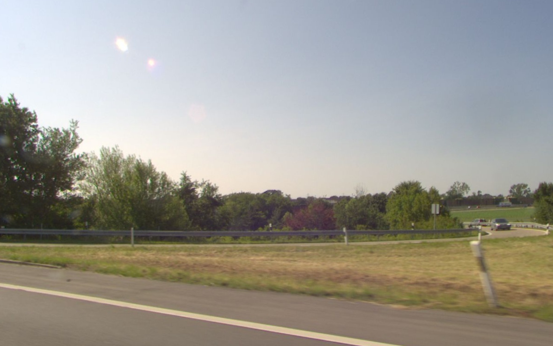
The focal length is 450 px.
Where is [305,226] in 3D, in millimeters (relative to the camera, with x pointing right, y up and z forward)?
(2310, -4193, 36412)

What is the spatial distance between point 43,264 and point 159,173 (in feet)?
68.1

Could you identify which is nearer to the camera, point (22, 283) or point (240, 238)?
point (22, 283)

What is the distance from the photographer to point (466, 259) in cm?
2174

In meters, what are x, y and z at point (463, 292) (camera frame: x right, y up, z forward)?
(3.99, -2.45, 9.48)

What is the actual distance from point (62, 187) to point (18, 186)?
2832 mm

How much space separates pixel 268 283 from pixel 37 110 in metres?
31.5

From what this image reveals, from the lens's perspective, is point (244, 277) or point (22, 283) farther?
point (244, 277)

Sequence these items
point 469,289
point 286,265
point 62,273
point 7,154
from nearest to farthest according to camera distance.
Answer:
point 469,289, point 62,273, point 286,265, point 7,154

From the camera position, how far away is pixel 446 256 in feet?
73.0

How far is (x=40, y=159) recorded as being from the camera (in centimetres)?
3263

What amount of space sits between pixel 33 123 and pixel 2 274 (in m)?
26.6

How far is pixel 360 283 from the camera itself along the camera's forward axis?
10230 mm

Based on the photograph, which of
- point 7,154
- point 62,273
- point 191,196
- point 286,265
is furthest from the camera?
point 191,196

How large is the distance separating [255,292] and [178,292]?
1452 millimetres

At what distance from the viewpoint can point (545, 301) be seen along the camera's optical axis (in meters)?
8.39

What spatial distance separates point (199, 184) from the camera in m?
43.7

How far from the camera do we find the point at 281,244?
27.0 meters

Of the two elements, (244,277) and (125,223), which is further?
(125,223)

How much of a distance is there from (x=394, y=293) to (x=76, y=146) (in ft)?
99.9

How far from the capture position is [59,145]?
32.6 m

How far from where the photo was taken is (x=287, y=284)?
966cm

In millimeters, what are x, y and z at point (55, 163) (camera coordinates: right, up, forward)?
(-15865, 632, 33012)
